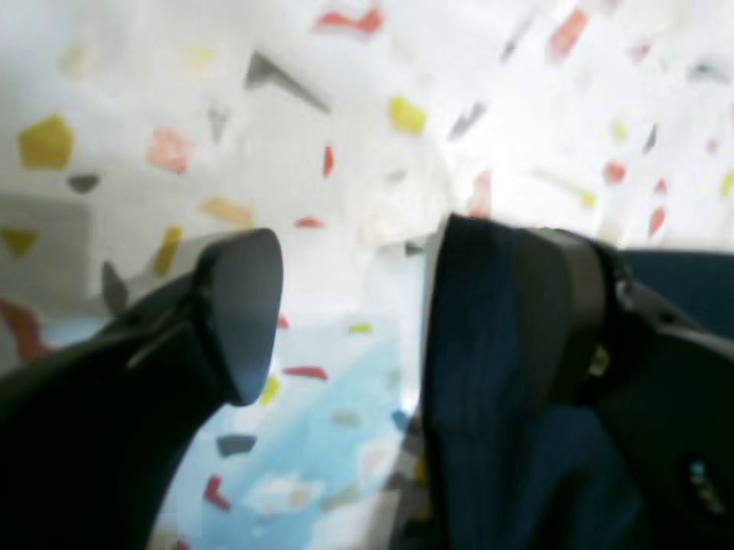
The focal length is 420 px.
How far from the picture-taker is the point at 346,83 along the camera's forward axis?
4.68 inches

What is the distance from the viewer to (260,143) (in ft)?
0.381

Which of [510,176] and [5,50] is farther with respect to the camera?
[510,176]

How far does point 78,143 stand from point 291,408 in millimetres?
88

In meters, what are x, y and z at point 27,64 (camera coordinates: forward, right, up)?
(0.102, -0.078, 0.048)

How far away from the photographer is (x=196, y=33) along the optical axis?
0.359ft

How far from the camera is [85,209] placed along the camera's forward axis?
0.109 m

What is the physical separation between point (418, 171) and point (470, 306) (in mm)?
45

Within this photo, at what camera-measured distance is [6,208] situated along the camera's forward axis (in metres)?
0.105

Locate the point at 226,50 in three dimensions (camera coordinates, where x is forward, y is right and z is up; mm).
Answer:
(111, -36, 58)

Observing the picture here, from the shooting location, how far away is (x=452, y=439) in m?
0.134

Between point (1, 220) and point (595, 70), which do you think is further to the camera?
point (595, 70)

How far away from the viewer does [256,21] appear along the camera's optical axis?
112mm

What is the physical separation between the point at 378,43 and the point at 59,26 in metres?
0.077

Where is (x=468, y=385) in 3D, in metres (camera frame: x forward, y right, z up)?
(0.130, 0.033, -0.035)

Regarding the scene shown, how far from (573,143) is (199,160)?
0.386 ft

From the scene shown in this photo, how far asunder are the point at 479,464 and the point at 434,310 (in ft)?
0.174

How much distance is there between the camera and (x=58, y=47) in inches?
4.06

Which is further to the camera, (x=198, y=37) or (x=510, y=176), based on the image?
(x=510, y=176)

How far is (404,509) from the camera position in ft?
0.459

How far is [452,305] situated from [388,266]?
24 mm
